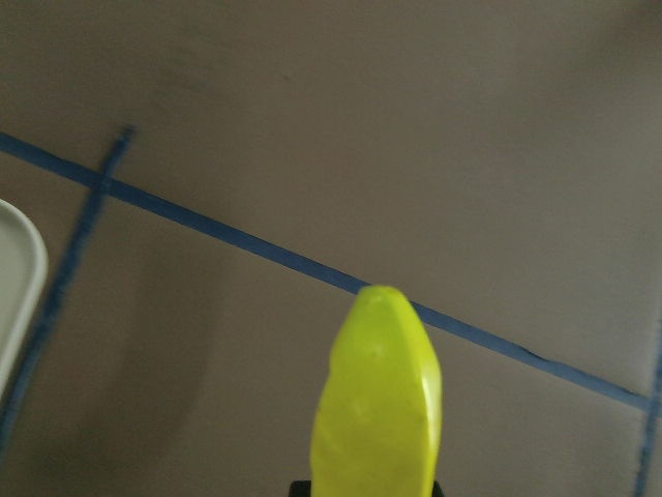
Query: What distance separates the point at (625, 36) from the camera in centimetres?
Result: Looks like 39.4 centimetres.
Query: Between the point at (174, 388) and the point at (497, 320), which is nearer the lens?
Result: The closer one is the point at (174, 388).
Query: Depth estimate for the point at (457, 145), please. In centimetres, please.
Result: Maybe 34.4 centimetres.
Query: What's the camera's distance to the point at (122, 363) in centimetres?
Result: Its depth is about 27.5 centimetres.
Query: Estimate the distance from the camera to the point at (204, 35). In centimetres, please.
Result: The point at (204, 35) sits about 30.7 centimetres away.
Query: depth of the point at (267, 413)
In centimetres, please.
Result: It's 29.1 centimetres away.
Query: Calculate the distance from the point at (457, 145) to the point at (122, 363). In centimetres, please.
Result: The distance is about 26.1 centimetres.
